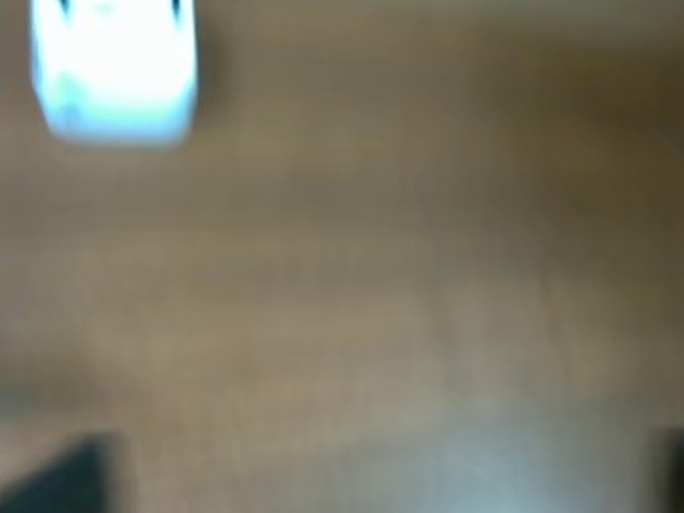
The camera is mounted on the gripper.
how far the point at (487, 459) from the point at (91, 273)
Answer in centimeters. 27.9 cm.
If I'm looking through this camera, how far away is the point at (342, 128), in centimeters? 53.5 cm.
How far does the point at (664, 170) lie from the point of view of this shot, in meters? 0.690 m.
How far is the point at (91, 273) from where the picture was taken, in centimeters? 40.0 cm.
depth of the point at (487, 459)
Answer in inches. 17.3 in.
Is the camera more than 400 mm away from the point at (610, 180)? Yep.
